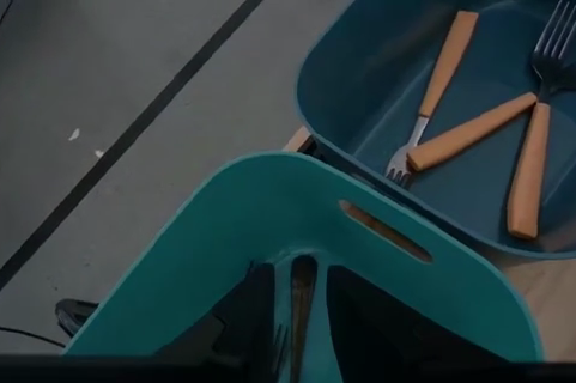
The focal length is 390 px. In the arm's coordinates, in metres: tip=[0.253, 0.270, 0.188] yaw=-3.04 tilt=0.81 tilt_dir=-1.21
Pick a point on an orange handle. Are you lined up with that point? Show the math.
Orange handle: pixel (456, 139)
Going straight down, the gripper lands at: (358, 353)
Offset right in the picture ≈ 0.093 m
Offset up in the picture ≈ 0.155 m
Picture right, in the arm's axes = (cos(yaw), sin(yaw)) = (cos(-3.04), sin(-3.04)) = (-0.995, -0.101)
Picture up, in the arm's axes = (-sin(yaw), cos(yaw)) = (0.101, -0.995)
Move = offset right * picture right + offset up * picture up = 0.093 * (-0.995, -0.101) + 0.155 * (0.101, -0.995) = (-0.077, -0.164) m
New position = tip + move = (0.253, 0.270) + (-0.077, -0.164) = (0.176, 0.106) m
Length of the move = sqrt((-0.077)^2 + (-0.164)^2) = 0.181 m
Lined up (within 0.02 m)? 0.181 >= 0.02, so no
